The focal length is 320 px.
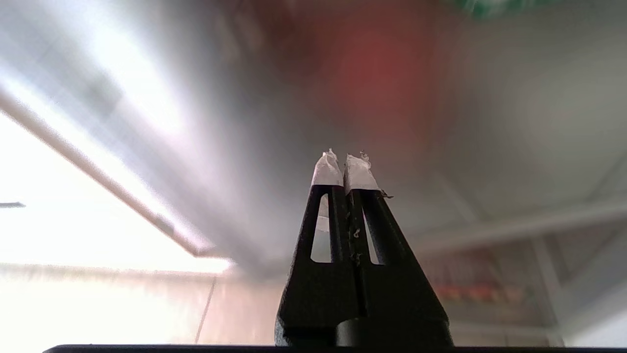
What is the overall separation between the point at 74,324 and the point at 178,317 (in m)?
0.580

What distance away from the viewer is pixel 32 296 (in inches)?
66.83

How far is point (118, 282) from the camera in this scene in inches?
63.22

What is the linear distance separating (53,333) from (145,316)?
0.513m

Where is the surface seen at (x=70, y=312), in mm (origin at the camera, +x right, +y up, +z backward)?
(-1234, -686, -1577)

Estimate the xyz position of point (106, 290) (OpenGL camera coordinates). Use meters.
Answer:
(-1.066, -0.582, -1.596)

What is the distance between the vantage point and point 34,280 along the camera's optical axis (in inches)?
69.39

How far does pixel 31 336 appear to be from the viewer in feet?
5.094

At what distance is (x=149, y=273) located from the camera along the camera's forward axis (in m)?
1.542

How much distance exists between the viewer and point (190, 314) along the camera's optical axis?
1411 millimetres

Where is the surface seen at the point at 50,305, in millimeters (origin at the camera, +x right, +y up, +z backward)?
(-1389, -673, -1637)

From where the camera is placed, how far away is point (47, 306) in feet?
5.370

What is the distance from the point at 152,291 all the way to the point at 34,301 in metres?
0.740

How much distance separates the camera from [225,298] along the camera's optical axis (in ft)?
4.654

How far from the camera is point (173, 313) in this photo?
1436mm
